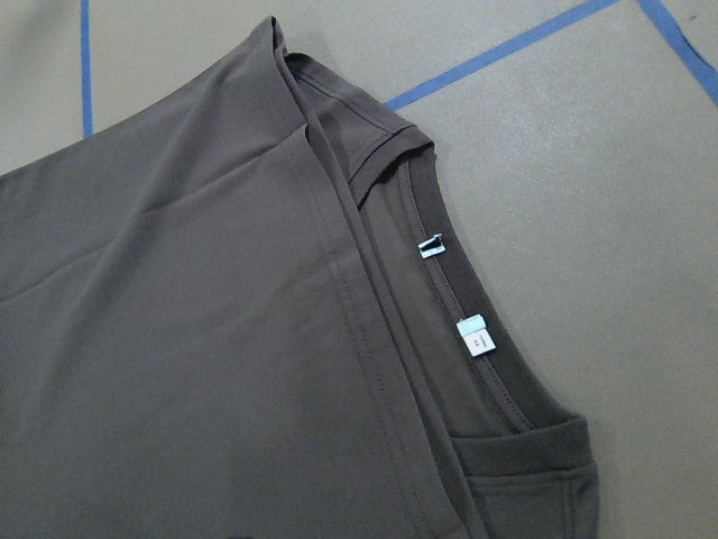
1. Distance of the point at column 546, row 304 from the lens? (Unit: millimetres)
~253 mm
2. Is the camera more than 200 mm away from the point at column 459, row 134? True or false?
true
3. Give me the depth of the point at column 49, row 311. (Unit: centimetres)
~37.7 cm
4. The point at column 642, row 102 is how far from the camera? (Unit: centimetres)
~27.0 cm
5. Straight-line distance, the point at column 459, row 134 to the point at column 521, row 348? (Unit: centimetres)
~13.0 cm
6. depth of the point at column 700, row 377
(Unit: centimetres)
~22.0 cm
